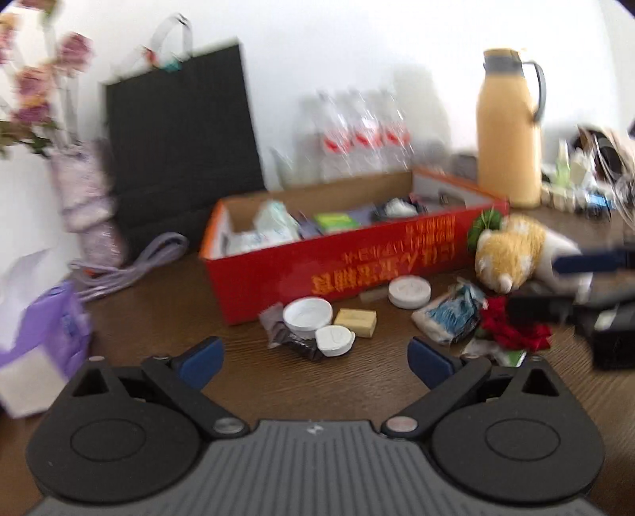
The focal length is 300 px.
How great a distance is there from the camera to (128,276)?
39.3 cm

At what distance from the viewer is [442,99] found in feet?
1.86

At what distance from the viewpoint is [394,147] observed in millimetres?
541

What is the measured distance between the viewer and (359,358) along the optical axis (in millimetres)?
215

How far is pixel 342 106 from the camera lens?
0.52 metres

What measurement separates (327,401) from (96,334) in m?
0.29

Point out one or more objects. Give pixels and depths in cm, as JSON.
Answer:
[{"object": "yellow soap bar", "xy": [355, 318], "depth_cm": 24.1}, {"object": "white caps", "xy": [307, 314], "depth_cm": 25.0}, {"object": "white jar lid", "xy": [409, 292], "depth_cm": 26.6}]

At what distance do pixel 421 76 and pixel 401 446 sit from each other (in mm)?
703

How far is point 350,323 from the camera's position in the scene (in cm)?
23.5

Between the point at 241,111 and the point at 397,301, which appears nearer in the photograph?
the point at 397,301

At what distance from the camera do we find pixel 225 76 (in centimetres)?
37.3

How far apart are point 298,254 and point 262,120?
38.8 centimetres

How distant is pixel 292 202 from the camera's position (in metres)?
0.46

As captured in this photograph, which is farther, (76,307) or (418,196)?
(418,196)

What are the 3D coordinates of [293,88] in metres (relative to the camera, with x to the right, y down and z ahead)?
(-0.043, -0.343, 0.501)

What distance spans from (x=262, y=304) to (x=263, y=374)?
72mm

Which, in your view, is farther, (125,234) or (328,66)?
(328,66)

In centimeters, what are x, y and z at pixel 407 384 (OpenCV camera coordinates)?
(6.3, 8.1, 18.5)
